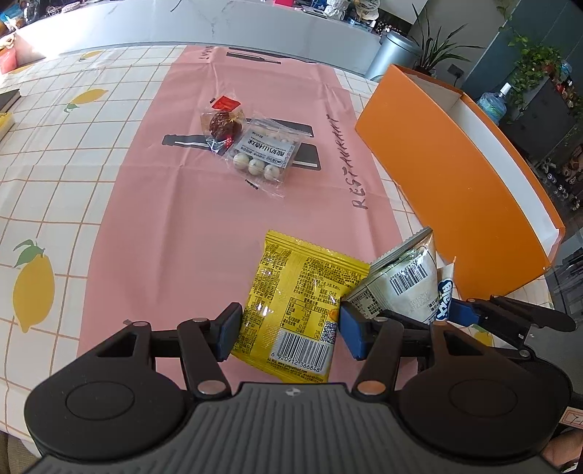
- distance the yellow snack packet at (302, 291) to the pink mat at (204, 215): 11.9 centimeters
- camera depth of the pink mat at (204, 215): 22.1 centimeters
- more distant of pixel (158, 250) / the yellow snack packet at (302, 291): Pixel (158, 250)
- pixel (252, 25) depth: 116.5 centimeters
- distance from pixel (104, 231) to pixel (230, 173): 12.8 centimeters
